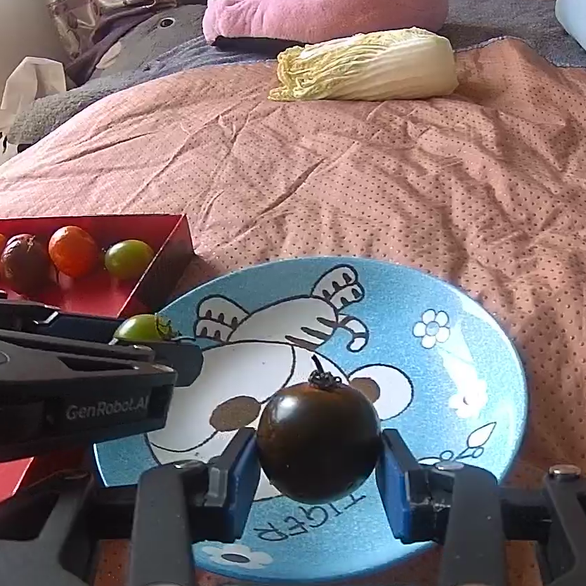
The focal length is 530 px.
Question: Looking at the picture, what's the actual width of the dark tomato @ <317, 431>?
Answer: 3.3 centimetres

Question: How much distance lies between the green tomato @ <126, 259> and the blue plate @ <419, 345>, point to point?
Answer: 20.0 centimetres

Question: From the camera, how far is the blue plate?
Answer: 28.4 centimetres

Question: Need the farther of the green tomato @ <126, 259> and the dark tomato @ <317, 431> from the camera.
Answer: the green tomato

